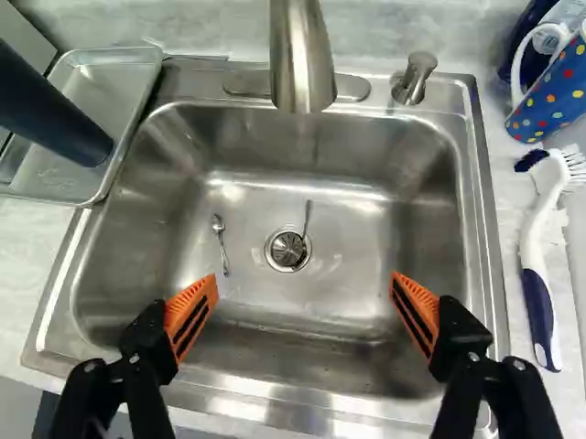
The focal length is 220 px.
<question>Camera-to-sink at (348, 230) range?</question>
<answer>0.509m.</answer>
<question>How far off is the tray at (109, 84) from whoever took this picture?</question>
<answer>0.417m.</answer>
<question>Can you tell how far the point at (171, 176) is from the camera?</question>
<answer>0.482m.</answer>
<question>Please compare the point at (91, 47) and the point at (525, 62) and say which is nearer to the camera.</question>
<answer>The point at (525, 62).</answer>
